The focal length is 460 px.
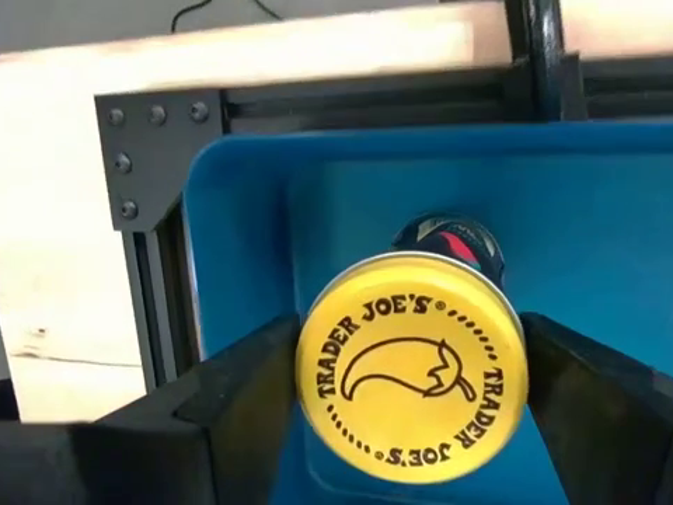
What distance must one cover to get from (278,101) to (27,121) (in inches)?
5.81

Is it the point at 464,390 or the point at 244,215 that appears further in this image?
the point at 244,215

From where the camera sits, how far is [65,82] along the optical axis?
237 millimetres

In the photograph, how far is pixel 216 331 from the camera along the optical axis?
0.174 m

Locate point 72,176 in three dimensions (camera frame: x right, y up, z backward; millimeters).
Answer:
(-136, 39, -244)

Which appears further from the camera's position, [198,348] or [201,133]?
[198,348]

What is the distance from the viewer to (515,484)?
211 millimetres

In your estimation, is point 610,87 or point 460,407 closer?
point 460,407

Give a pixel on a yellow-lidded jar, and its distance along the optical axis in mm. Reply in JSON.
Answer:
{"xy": [410, 368], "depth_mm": 88}

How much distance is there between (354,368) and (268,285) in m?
0.121

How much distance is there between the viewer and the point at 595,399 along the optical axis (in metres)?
0.072

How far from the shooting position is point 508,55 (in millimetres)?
173

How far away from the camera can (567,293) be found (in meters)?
0.187

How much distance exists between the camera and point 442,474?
89 mm

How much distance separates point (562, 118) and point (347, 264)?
0.112m

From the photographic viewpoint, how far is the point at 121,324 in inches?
10.08

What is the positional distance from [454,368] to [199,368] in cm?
4.6

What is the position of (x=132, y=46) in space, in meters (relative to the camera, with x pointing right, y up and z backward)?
(-0.098, 0.099, -0.226)
